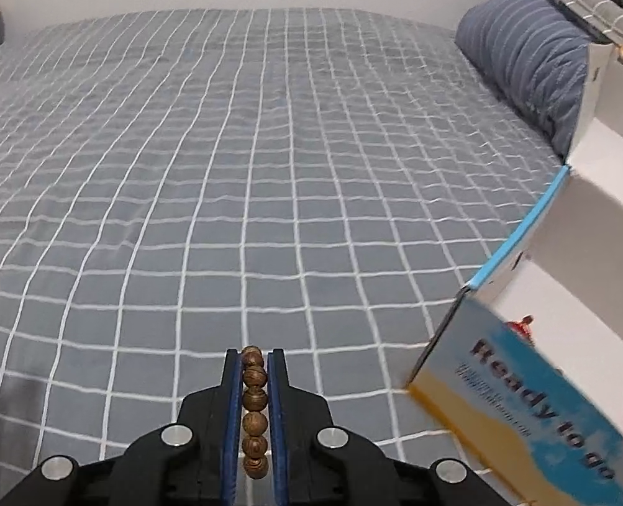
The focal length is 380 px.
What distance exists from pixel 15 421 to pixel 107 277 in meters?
0.146

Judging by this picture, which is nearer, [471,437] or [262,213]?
[471,437]

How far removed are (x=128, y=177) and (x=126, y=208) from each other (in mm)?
62

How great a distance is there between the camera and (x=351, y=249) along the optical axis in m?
0.352

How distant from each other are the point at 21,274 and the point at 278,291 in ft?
0.788

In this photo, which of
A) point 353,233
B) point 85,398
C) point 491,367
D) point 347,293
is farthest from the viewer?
point 353,233

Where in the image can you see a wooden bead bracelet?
[253, 411]

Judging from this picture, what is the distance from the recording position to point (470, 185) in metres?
0.475

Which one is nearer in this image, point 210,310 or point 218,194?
point 210,310

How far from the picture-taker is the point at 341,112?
0.609m

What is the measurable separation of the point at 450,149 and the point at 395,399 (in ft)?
1.407

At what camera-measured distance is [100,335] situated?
0.255 meters

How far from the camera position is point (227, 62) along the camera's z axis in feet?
2.444

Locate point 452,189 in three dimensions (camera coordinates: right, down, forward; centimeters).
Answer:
(18.1, -8.1, 46.0)

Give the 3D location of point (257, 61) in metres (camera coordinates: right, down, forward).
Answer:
(-0.106, -0.419, 0.757)

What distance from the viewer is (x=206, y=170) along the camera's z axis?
43.3cm

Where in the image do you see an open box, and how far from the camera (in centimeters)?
(559, 423), 16.0 centimeters

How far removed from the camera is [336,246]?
0.353 meters

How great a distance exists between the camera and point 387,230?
378 millimetres
